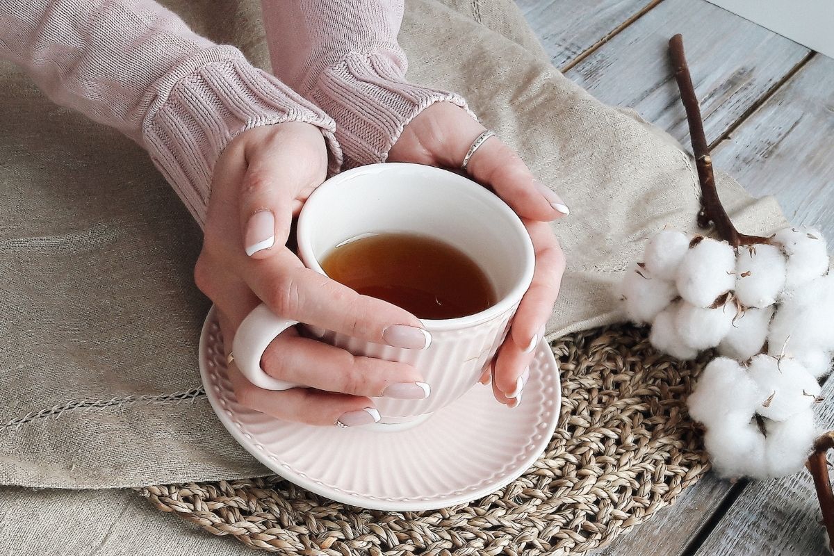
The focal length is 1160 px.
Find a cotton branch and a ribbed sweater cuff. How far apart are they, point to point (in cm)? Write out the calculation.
Cotton branch: at (704, 156), depth ≈ 64.9 cm
Ribbed sweater cuff: at (220, 121), depth ≈ 48.5 cm
Gap in the image plane ≈ 24.2 cm
Depth gap = 64.9 − 48.5 = 16.4 cm
Total distance = √(gap in the image plane² + depth gap²) = √(24.2² + 16.4²) = 29.2 cm
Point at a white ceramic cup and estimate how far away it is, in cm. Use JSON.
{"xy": [425, 217], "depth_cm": 48.0}
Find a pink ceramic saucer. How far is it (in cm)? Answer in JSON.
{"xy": [404, 456], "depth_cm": 46.8}
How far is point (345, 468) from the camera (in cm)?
45.9
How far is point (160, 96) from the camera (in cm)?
50.6
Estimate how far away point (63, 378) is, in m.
0.484
